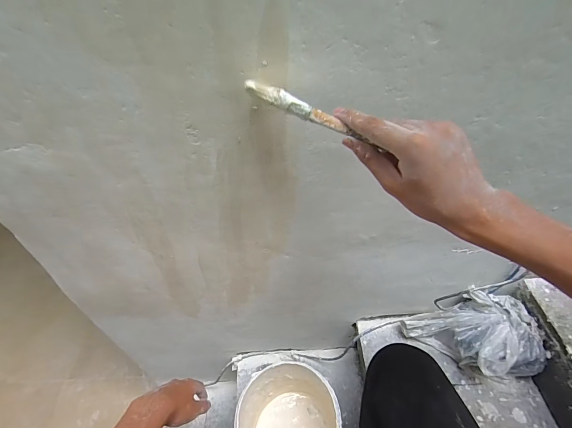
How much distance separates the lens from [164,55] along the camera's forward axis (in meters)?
0.316

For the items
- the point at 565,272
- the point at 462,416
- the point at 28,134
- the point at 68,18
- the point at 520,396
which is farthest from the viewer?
the point at 520,396

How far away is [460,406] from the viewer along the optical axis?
0.458m

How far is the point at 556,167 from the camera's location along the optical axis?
43.2cm

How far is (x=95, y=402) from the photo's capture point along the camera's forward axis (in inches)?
44.43

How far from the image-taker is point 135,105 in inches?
13.81

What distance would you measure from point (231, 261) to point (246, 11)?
373 mm

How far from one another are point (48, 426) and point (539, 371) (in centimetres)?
144.0

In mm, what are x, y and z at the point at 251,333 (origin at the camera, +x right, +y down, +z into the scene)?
(-82, 285, 749)

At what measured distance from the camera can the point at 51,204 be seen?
440 millimetres

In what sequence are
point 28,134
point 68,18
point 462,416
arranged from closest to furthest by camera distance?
point 68,18 < point 28,134 < point 462,416

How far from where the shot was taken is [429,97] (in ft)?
1.144

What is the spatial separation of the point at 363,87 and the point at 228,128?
15.7cm

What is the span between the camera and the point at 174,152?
0.390 m

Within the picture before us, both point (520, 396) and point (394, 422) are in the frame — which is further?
point (520, 396)

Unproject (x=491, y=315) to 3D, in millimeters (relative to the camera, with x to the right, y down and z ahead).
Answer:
(386, 191, 599)

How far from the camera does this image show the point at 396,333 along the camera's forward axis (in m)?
0.680

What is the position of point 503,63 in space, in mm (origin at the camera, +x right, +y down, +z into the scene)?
(223, -154, 328)

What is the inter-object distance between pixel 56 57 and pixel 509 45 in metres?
0.448

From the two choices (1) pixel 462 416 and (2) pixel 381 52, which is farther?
(1) pixel 462 416

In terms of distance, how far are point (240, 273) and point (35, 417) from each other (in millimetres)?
1127

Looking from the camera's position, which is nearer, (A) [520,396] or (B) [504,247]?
(B) [504,247]

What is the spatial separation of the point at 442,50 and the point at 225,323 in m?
0.637
